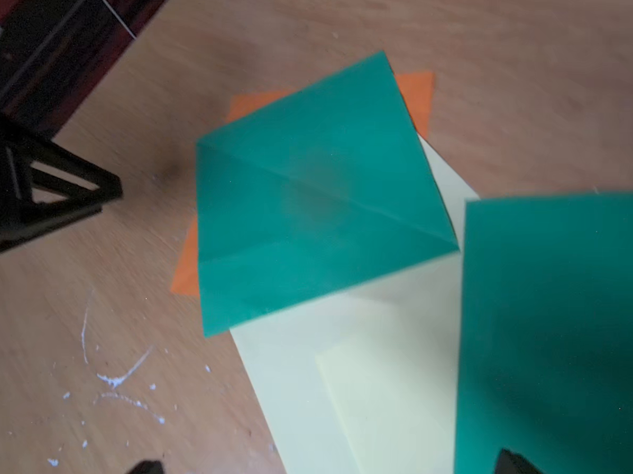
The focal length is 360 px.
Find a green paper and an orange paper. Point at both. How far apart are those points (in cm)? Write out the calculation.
Green paper: pixel (323, 210), depth ≈ 26.5 cm
Orange paper: pixel (415, 82), depth ≈ 27.8 cm
Difference in the image plane ≈ 11.9 cm
Depth difference = 27.8 - 26.5 = 1.3 cm
Total distance = sqrt(difference in the image plane^2 + depth difference^2) = sqrt(11.9^2 + 1.3^2) = 12.0 cm
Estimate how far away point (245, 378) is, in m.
0.241
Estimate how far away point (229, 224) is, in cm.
29.2
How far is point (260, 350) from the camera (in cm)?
24.4
